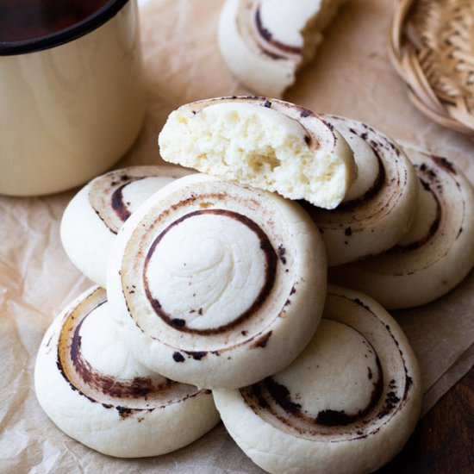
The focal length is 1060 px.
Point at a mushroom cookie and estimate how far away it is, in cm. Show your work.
Location: (217, 283)
Edges: (107, 283), (324, 281)
Size in the image = √((324 - 107)² + (283 - 281)²) = 217 px
True size ≈ 6.9 cm
Depth = focal length × true size / size in the image = 1060 × 6.9 / 217 = 33.7 cm
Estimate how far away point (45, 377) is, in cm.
36.4
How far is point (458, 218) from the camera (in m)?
0.397
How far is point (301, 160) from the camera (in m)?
0.335
